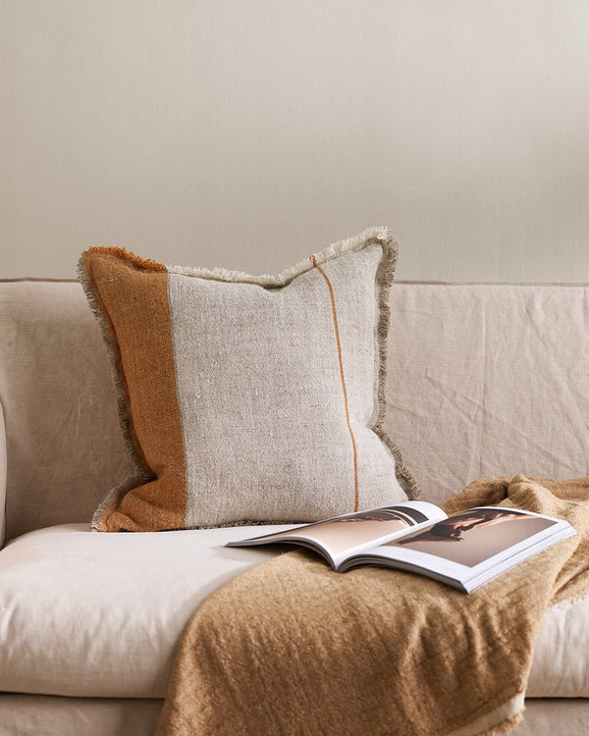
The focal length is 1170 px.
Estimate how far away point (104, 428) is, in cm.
192.0
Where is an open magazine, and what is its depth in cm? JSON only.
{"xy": [427, 539], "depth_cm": 151.1}
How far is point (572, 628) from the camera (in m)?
1.415
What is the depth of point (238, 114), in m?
2.305
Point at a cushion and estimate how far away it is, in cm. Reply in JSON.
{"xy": [249, 387], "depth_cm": 178.3}
